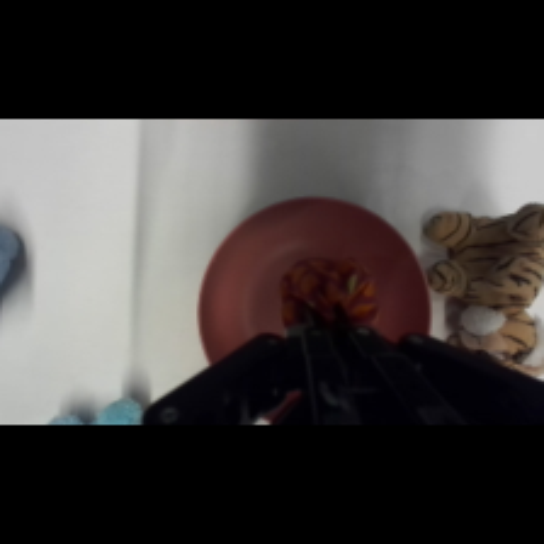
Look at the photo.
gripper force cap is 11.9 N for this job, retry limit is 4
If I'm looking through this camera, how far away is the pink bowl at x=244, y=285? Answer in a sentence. The pink bowl at x=244, y=285 sits about 27.0 centimeters away.
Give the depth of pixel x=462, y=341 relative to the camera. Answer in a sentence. Pixel x=462, y=341 sits about 25.2 centimeters away.
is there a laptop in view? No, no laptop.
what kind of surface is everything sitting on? It's a plain white or light grey surface.
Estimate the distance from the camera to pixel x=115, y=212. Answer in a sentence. The depth is 27.9 centimeters.
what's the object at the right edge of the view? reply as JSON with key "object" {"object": "striped tiger plush toy"}
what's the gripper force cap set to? The gripper force cap is 11.9 N.
